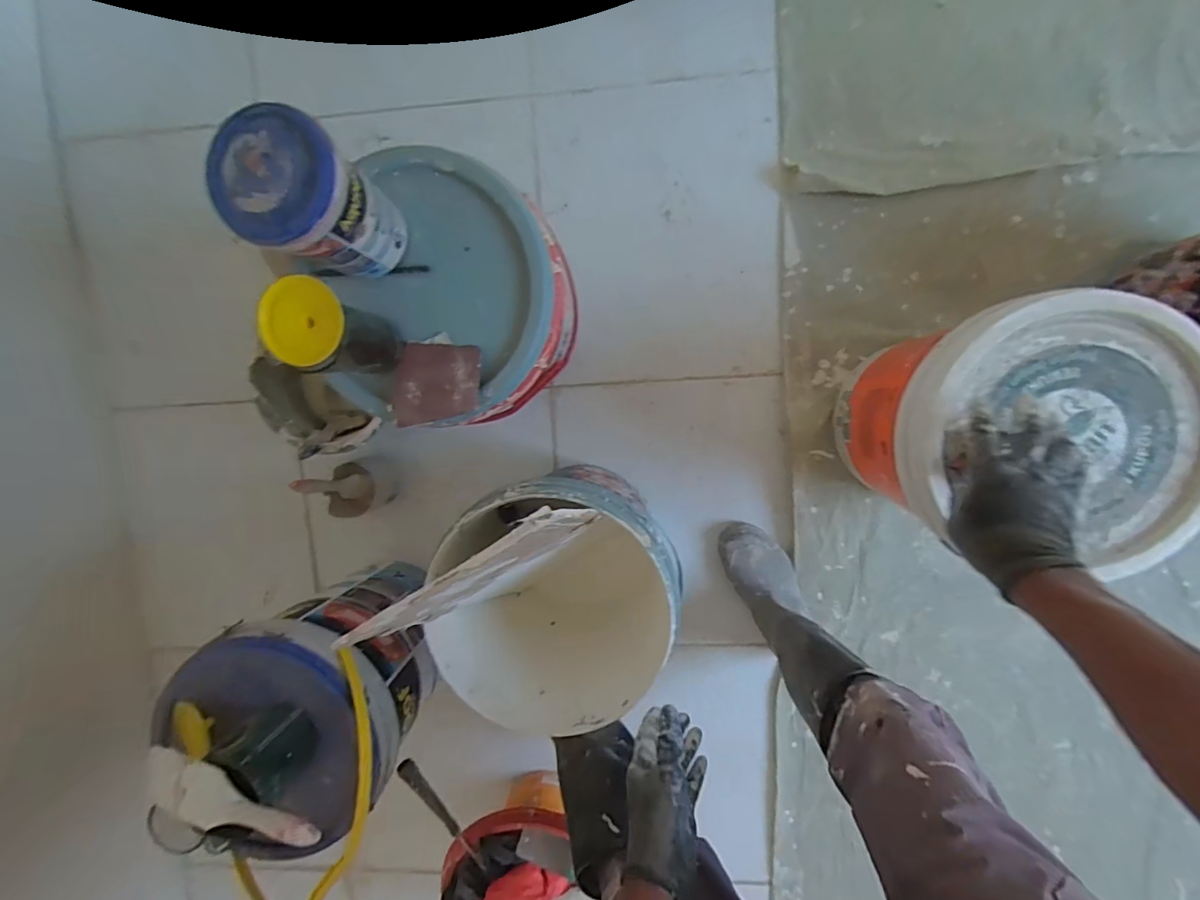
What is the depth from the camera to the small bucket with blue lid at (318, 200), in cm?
53.2
